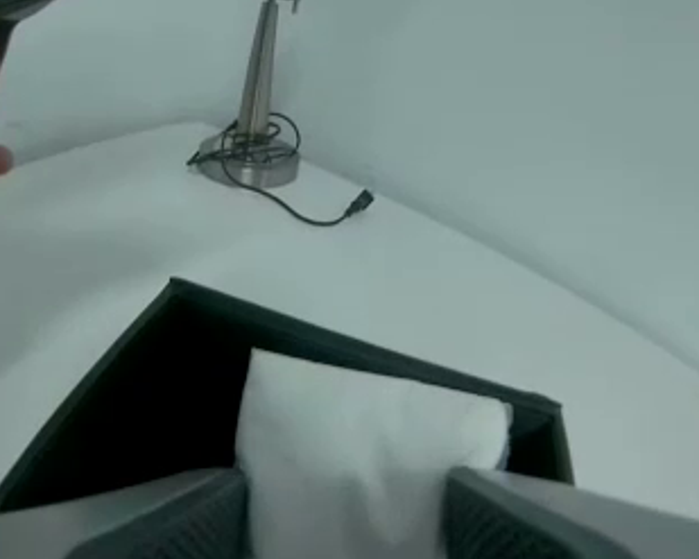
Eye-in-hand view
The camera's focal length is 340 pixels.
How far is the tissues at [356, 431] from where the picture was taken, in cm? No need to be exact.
9 centimeters.
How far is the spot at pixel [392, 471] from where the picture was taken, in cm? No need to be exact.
9 centimeters.
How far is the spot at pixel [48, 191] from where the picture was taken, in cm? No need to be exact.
35 centimeters.
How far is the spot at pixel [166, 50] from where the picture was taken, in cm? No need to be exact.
52 centimeters.
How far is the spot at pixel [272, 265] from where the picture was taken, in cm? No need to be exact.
34 centimeters.
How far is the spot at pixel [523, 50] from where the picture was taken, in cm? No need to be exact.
36 centimeters.
